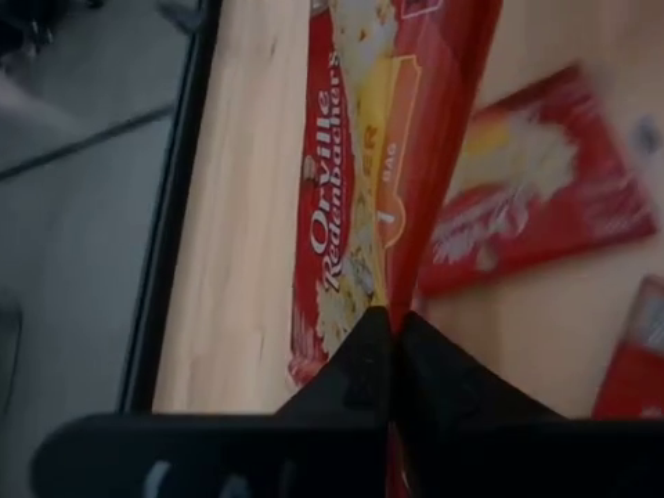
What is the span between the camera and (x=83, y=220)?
2355mm

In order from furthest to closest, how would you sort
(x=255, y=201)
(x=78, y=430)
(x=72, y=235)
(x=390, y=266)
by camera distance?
(x=72, y=235) → (x=255, y=201) → (x=390, y=266) → (x=78, y=430)

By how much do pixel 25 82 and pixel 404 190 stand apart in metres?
4.212

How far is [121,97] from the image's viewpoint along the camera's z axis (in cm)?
253.6

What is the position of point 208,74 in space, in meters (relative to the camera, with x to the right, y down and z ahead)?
(-0.126, -0.178, 0.463)

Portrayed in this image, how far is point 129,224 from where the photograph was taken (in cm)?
210.6

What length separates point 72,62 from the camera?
3058 mm

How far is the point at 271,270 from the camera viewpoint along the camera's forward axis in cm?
33.0

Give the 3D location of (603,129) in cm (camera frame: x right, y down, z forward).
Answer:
(14.4, -6.4, 23.0)

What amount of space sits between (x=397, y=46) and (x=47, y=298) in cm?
267.2

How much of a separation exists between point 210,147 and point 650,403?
0.382 meters

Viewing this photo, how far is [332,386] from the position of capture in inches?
2.61

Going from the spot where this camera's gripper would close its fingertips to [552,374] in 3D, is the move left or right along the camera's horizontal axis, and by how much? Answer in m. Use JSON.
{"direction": "right", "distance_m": 0.090}

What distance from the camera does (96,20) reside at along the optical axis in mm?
3047

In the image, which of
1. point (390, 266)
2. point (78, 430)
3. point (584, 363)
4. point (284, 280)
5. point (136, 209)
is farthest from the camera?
point (136, 209)

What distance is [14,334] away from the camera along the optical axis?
240.3cm

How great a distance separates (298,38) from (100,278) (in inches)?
79.99

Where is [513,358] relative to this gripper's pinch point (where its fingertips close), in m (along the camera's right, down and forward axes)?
(0.076, 0.035, 0.112)

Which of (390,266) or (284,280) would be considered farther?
(284,280)

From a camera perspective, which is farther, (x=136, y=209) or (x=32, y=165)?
(x=32, y=165)

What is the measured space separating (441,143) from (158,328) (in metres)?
0.349

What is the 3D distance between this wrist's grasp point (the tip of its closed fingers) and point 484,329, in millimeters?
142

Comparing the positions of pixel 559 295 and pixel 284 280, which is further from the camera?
pixel 284 280

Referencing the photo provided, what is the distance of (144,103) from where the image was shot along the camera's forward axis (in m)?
2.375

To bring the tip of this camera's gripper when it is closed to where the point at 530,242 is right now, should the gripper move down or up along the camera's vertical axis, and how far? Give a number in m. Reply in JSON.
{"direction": "up", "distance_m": 0.023}

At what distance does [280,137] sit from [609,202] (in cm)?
24.9

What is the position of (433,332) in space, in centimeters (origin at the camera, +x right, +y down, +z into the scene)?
(2.0, 1.7, 8.9)
